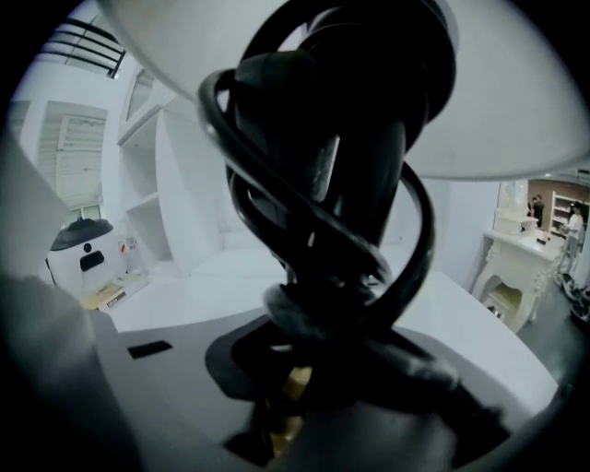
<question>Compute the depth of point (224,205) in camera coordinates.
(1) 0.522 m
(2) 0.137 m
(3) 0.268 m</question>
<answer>1</answer>
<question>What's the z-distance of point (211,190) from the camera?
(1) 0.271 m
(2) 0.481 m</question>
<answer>2</answer>
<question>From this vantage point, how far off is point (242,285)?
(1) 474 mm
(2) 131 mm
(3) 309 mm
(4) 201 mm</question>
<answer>3</answer>
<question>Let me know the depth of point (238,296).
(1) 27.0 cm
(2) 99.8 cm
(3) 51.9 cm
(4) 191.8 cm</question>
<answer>1</answer>
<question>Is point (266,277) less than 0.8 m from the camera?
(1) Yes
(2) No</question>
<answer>1</answer>
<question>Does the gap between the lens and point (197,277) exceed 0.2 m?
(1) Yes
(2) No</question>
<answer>1</answer>
